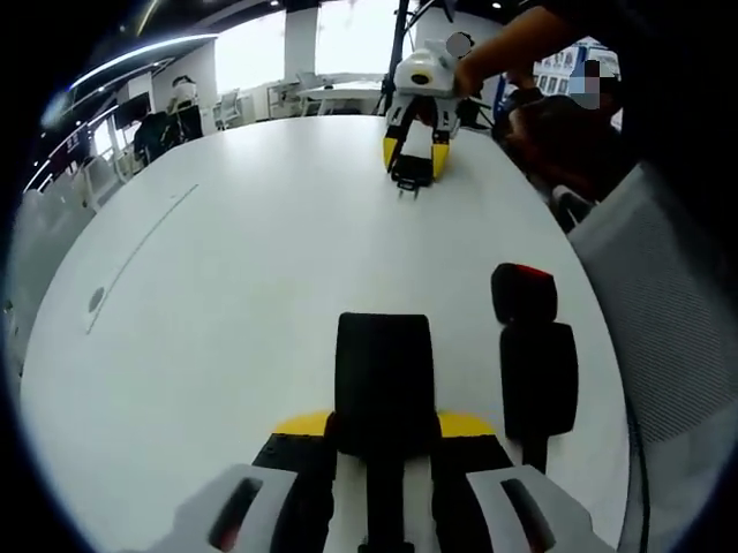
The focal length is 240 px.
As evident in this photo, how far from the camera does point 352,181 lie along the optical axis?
0.276 m

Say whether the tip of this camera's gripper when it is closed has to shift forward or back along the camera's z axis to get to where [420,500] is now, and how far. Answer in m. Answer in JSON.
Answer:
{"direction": "back", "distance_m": 0.021}

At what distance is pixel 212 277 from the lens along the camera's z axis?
6.86 inches

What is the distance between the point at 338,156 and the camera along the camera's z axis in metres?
0.330

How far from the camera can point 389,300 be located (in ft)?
0.565

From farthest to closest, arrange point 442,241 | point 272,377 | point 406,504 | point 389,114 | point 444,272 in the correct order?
point 389,114 > point 442,241 > point 444,272 > point 272,377 > point 406,504

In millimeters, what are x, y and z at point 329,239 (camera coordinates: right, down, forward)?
(-45, -50, 208)

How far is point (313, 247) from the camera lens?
0.657 feet

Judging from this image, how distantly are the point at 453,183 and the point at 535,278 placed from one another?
19.5 centimetres

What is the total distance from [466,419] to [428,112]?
0.387 meters

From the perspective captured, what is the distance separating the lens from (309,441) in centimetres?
7.6

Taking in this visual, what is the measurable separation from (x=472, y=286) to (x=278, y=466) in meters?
0.176

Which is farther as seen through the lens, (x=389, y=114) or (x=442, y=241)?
(x=389, y=114)

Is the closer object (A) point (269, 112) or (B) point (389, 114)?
(B) point (389, 114)

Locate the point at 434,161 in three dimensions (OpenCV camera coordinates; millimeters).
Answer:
(68, -170, 273)

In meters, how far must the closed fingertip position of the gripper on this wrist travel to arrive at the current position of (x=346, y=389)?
0.029

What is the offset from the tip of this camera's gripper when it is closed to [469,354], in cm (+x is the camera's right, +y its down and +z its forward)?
(5.5, -2.0, 3.5)

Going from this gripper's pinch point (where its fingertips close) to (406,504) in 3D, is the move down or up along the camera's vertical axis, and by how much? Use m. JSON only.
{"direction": "down", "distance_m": 0.051}

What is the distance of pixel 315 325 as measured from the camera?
0.156m

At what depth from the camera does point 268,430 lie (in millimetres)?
112

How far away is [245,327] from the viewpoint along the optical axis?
5.91 inches

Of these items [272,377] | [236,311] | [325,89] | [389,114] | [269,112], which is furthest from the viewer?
[269,112]

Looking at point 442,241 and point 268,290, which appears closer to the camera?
point 268,290

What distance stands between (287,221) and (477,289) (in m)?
0.185

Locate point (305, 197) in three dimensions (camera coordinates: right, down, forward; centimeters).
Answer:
(-8.5, -11.0, 24.9)

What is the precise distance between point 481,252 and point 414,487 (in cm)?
19.5

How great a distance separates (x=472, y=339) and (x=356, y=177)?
9.31 inches
